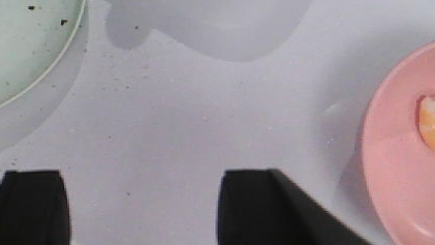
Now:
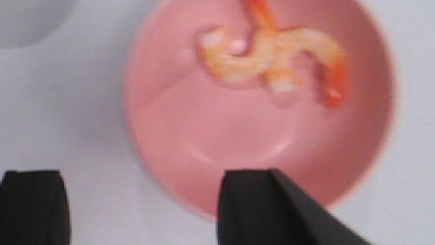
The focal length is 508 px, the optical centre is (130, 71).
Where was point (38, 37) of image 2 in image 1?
[249, 57]
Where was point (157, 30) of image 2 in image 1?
[398, 80]
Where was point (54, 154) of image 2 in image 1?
hidden
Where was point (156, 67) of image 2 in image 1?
[377, 116]
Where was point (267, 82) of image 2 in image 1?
out of view
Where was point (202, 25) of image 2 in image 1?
[429, 87]
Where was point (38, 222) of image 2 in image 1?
on the gripper
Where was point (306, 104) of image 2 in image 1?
out of view
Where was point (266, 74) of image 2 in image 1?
out of view
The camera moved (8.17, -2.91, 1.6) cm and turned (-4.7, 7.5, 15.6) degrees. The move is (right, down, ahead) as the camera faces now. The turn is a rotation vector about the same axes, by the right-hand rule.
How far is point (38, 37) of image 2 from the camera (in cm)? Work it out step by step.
In image 1: (249, 57)
Lens distortion: small
Corrected for the turn = (249, 57) rotated by (4.7, -7.5, -15.6) degrees = (168, -6)
Parallax in x = 168 − 38 = 130 px
Pixels from centre = 168 − 130 = 38 px
Depth = (focal length × move right − pixels from centre × move ahead) / parallax = (508 × 8.17 − 38 × 1.6) / 130 = (4150.36 − 60.8) / 130 = 4089.56 / 130 = 31.5 cm
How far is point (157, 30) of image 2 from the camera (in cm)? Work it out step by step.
In image 1: (398, 80)
Lens distortion: small
Corrected for the turn = (398, 80) rotated by (4.7, -7.5, -15.6) degrees = (308, -21)
Parallax in x = 308 − 157 = 151 px
Pixels from centre = 308 − 130 = 178 px
Depth = (focal length × move right − pixels from centre × move ahead) / parallax = (508 × 8.17 − 178 × 1.6) / 151 = (4150.36 − 284.8) / 151 = 3865.56 / 151 = 25.6 cm
